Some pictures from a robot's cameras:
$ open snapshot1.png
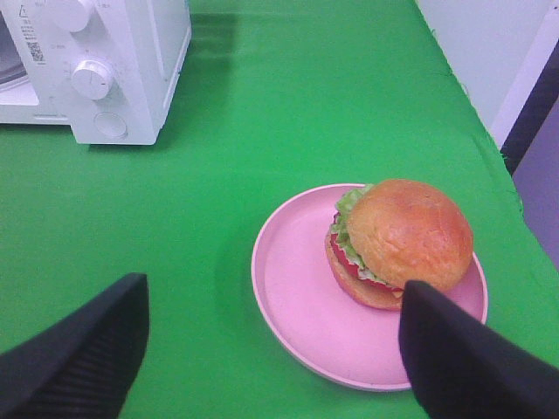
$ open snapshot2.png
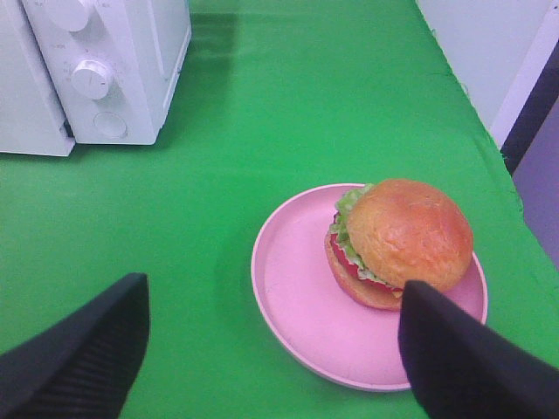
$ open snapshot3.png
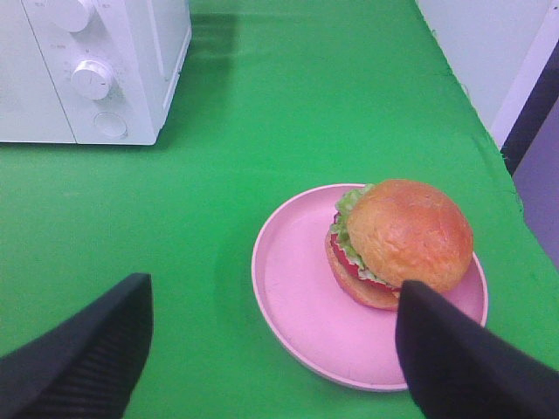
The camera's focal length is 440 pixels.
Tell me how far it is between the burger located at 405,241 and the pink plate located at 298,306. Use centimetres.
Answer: 11.2
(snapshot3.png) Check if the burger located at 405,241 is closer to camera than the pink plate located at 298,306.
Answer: yes
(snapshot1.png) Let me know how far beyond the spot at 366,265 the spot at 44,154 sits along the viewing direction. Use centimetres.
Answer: 18.1
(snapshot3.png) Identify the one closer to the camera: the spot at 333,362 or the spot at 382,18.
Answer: spot at 333,362
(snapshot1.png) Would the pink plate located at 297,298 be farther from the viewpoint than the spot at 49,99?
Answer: no
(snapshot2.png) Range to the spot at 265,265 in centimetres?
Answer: 40.3
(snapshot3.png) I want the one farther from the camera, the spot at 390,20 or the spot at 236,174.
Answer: spot at 390,20
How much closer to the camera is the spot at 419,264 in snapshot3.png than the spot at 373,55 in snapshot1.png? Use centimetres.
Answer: 37.7
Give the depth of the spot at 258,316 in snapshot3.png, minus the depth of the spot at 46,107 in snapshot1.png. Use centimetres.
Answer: -10.5
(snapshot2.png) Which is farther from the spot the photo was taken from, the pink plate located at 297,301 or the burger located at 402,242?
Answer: pink plate
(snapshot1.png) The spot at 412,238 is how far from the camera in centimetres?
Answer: 32.7
